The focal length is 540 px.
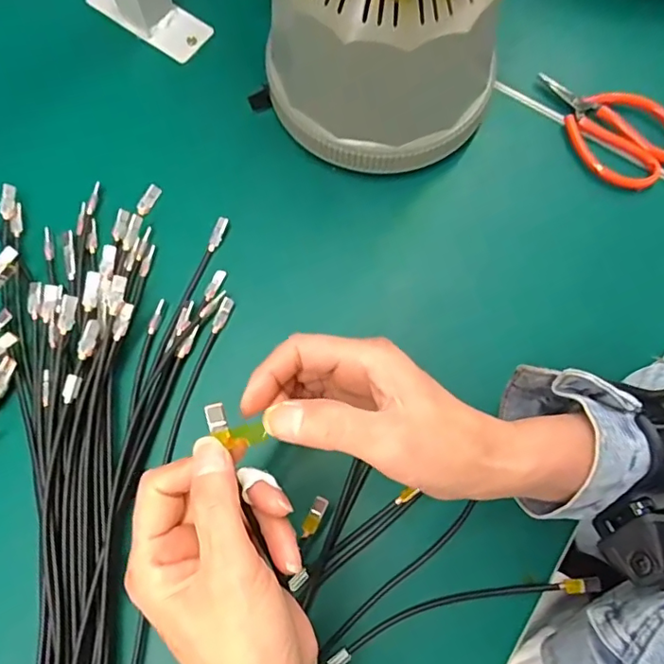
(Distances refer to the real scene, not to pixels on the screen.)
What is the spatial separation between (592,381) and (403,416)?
120mm

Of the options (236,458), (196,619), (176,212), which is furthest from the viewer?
(176,212)

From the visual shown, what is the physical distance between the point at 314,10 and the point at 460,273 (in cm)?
19.0

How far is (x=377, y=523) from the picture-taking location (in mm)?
324

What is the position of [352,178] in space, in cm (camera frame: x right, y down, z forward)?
(1.5, -11.1, 39.4)

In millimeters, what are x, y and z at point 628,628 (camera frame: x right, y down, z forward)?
(143, 142, 247)

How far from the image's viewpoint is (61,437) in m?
0.322

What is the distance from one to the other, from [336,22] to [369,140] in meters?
0.081

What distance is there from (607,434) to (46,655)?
0.320 meters

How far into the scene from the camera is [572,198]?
40.0 centimetres

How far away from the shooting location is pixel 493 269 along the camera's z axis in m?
0.395

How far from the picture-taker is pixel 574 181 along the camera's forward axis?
1.310 feet

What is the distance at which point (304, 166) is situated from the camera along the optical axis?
0.394 m

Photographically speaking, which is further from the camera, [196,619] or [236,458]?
[236,458]

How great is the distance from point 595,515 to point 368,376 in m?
0.155

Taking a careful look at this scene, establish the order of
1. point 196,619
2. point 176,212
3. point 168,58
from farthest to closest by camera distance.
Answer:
point 168,58, point 176,212, point 196,619

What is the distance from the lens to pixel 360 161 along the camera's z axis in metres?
0.378

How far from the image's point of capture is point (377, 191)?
0.393 metres

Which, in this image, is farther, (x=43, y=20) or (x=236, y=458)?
(x=43, y=20)

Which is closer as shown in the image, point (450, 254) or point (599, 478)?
point (599, 478)

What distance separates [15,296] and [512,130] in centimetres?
37.2

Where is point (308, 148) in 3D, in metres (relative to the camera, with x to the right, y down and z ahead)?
(-0.016, -0.131, 0.390)

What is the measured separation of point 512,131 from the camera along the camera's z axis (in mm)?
406
